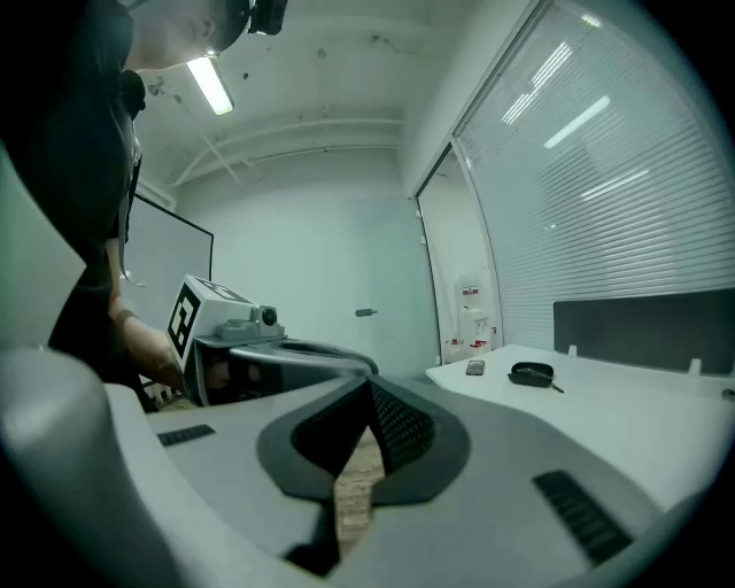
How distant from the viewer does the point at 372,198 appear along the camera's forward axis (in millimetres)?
1922

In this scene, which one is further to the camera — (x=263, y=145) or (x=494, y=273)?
(x=263, y=145)

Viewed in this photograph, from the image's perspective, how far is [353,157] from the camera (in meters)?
2.039

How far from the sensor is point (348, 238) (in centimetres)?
182.6

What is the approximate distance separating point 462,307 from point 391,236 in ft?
4.085

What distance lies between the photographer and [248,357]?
10.4 centimetres

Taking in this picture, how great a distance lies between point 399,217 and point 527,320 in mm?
1616

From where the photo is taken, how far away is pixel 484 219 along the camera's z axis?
0.974 m

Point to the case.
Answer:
(532,373)

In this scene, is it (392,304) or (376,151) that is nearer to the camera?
(392,304)

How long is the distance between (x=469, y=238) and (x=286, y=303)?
97.66 inches

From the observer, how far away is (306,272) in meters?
1.759

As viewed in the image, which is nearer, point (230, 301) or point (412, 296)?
point (230, 301)

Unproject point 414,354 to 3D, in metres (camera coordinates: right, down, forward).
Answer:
(0.478, 0.661, 1.720)

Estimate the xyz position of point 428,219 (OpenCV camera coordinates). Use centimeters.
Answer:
(82.3, -96.7, 218.9)

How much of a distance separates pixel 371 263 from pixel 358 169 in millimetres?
1337

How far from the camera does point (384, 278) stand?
178.9 centimetres

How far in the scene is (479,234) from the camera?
219.6cm
